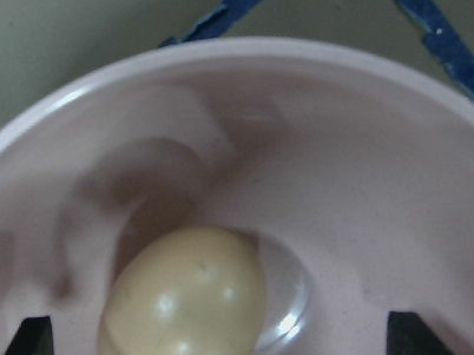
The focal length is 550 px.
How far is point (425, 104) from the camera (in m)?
0.120
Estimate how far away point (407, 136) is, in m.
0.133
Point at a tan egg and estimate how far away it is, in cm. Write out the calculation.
Location: (184, 310)
Endpoints: (101, 320), (262, 320)
Apparent size = 262 - 101 = 161 px
Real size ≈ 4.5 cm
Distance from the camera = focal length * real size / apparent size = 550 * 4.5 / 161 = 15.4 cm
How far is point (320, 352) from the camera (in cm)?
17.6
